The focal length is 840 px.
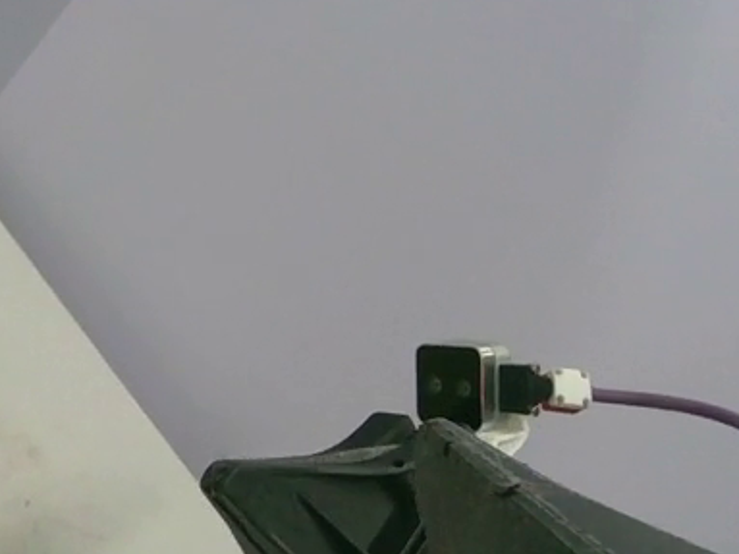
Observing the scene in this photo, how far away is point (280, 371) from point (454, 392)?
0.430 metres

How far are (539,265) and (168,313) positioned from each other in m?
0.361

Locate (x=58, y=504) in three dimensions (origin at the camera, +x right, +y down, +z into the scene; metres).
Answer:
(-0.235, 0.174, 0.597)

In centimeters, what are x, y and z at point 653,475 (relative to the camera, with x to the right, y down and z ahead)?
(23.4, 16.9, 75.6)

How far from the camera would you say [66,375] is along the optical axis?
72.5 cm

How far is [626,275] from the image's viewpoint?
2.465ft

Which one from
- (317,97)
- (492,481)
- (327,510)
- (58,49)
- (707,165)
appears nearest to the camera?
(492,481)

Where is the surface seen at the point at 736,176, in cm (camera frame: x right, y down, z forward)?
(28.2, -7.7, 73.5)

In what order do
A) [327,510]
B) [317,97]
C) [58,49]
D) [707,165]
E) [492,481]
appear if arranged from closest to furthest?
[492,481], [327,510], [707,165], [317,97], [58,49]

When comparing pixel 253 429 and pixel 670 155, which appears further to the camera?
pixel 253 429

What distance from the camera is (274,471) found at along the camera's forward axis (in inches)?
12.45

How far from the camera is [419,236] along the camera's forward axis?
786 millimetres

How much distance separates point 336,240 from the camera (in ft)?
2.635

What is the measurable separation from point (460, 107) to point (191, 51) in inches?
10.63

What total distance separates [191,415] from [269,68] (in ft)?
1.163

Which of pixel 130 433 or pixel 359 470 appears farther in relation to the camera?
pixel 130 433

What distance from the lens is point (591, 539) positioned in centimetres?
9.3

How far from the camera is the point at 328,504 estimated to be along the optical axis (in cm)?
32.6

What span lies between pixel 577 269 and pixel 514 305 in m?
0.059

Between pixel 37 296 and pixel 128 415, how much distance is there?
0.495 feet

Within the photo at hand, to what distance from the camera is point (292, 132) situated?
810mm

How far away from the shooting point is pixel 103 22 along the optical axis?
2.800 feet

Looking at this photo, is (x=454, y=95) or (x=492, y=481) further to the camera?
(x=454, y=95)
